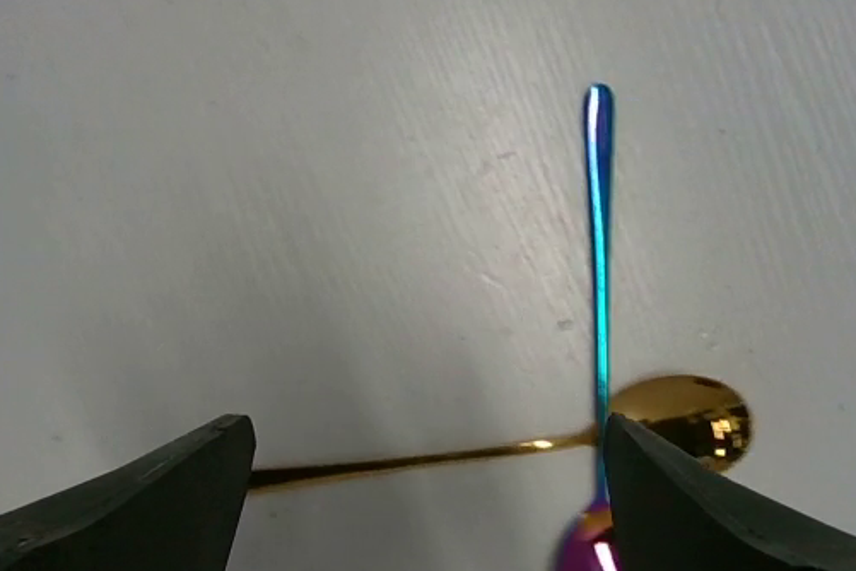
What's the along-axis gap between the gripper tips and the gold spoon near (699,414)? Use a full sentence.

Only counting the approach direction, the gold spoon near (699,414) is forward of the fingertip plane by 5.1 centimetres.

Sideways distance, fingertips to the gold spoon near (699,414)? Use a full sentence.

The arm's lateral step to align the jaws with the gold spoon near (699,414) is 9.2 centimetres right.

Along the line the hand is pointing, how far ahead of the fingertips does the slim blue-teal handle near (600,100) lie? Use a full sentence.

Depth-wise, along the approach, the slim blue-teal handle near (600,100) lies in front of the fingers by 14.3 centimetres.

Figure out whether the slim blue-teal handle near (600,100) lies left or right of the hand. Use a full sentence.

To line up with the slim blue-teal handle near (600,100), the gripper must shift right.

